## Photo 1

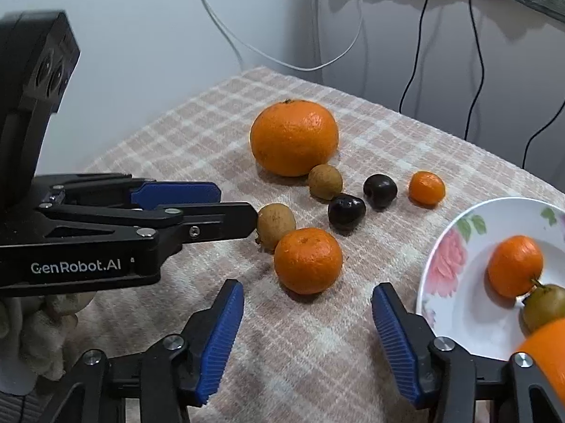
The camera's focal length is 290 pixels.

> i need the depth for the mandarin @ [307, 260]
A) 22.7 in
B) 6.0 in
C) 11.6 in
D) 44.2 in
B) 6.0 in
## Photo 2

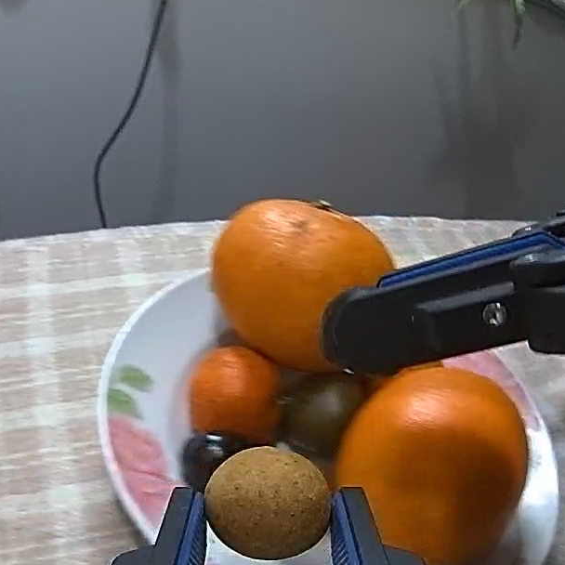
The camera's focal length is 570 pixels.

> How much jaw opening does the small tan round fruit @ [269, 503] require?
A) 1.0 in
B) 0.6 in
A) 1.0 in
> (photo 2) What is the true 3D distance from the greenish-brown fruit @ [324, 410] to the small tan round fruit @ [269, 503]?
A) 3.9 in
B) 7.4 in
A) 3.9 in
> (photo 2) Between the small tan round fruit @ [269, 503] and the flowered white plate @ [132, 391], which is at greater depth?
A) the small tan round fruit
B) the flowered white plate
B) the flowered white plate
